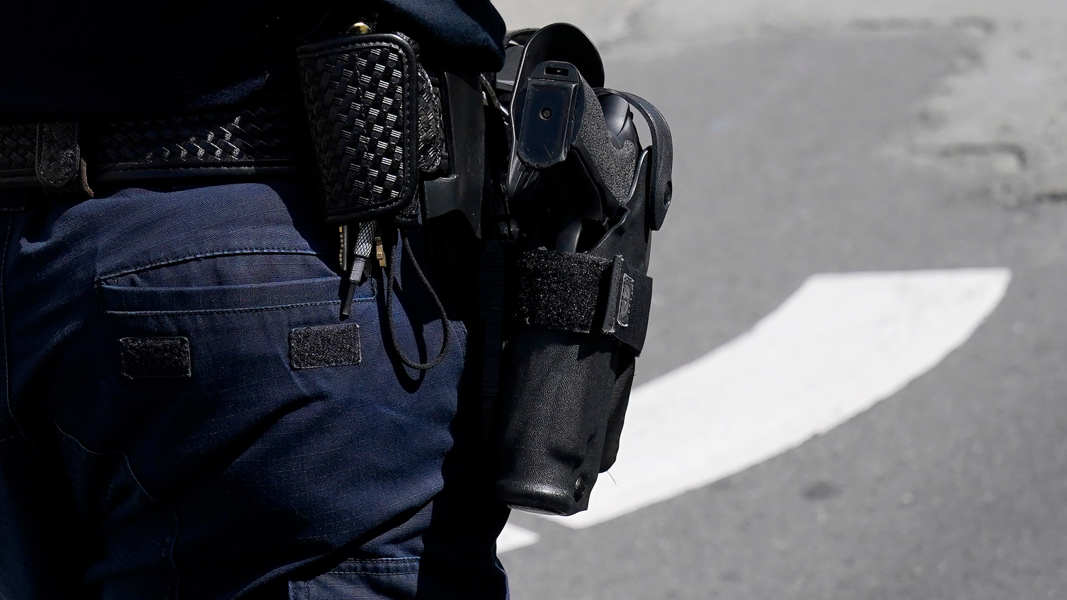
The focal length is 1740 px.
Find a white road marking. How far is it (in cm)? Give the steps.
Position in the image: (790, 380)
Opposite edges: (499, 547), (1003, 269)
Apparent size = sqrt((1003 - 499)**2 + (547 - 269)**2) = 576 px
Real size ~ 93.7 cm
Depth = focal length * real size / apparent size = 1740 * 93.7 / 576 = 283.1 cm
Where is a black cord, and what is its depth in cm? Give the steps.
Position in the image: (435, 300)
Opposite edges: (399, 234), (430, 368)
Apparent size = sqrt((430 - 399)**2 + (368 - 234)**2) = 138 px
Real size ~ 10.6 cm
Depth = focal length * real size / apparent size = 1740 * 10.6 / 138 = 133.7 cm
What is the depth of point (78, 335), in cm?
127.1
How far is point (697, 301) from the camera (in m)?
3.144
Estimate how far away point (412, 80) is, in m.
1.280
